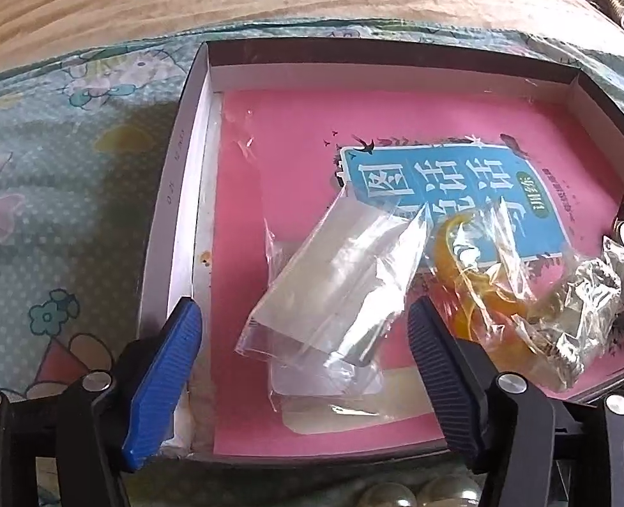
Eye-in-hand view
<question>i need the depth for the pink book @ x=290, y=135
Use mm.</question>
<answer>216 mm.</answer>
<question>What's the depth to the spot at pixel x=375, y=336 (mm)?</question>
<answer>123 mm.</answer>
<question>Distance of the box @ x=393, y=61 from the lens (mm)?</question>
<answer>235 mm.</answer>
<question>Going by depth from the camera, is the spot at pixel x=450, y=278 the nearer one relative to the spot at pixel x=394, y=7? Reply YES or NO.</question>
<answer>YES.</answer>
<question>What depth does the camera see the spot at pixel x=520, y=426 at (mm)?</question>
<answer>62 mm.</answer>
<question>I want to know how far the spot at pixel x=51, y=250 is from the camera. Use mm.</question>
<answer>159 mm.</answer>
